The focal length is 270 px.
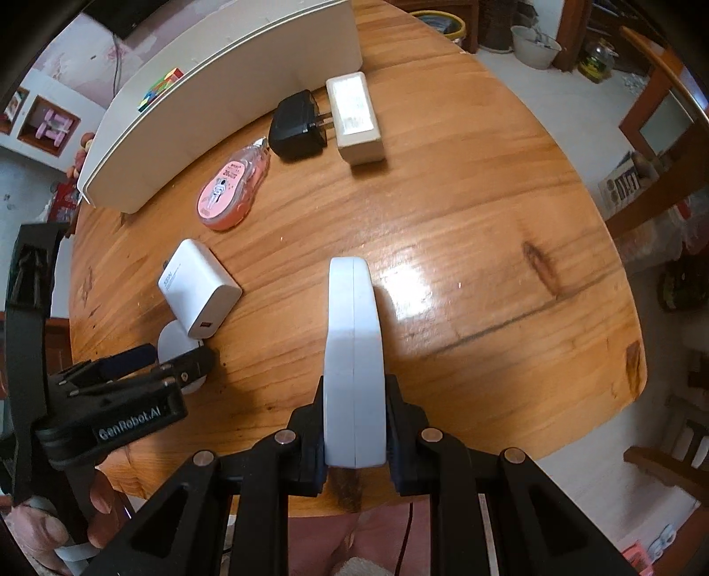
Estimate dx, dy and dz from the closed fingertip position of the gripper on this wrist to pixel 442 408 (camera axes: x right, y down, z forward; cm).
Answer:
(4.5, 1.6, 1.0)

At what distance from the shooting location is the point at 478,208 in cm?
14.3

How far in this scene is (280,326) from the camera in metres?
0.164

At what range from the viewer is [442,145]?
0.496ft

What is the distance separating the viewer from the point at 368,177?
160mm

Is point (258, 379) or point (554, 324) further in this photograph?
point (258, 379)

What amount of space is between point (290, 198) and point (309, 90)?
0.364ft

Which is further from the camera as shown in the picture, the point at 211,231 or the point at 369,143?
the point at 211,231

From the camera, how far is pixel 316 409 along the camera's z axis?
8.8cm

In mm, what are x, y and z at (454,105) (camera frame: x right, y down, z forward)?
(71, -155, 151)

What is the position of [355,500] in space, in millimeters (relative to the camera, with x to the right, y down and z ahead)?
(-2, 120, 145)

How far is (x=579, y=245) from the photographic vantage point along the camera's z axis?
126 mm

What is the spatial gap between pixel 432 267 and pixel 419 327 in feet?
0.111

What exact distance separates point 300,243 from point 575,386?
0.635 ft

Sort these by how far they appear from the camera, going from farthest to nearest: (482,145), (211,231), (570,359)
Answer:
1. (211,231)
2. (482,145)
3. (570,359)

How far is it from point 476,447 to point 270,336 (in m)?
0.141

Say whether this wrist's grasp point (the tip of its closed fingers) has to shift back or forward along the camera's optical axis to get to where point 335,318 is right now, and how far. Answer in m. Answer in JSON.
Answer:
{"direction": "back", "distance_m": 0.034}

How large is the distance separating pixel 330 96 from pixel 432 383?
0.179 meters

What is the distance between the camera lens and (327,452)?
0.075 metres

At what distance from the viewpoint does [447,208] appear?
14.8 centimetres

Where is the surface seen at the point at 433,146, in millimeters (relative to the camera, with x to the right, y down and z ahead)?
(49, -110, 152)

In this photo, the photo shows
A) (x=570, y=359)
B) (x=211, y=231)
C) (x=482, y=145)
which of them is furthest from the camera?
(x=211, y=231)

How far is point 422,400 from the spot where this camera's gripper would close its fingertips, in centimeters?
3.8

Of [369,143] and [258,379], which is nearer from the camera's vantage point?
[369,143]

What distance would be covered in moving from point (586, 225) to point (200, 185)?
0.997ft

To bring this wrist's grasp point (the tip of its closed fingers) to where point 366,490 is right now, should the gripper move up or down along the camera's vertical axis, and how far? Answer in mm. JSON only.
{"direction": "down", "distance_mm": 73}

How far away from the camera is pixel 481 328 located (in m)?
0.138
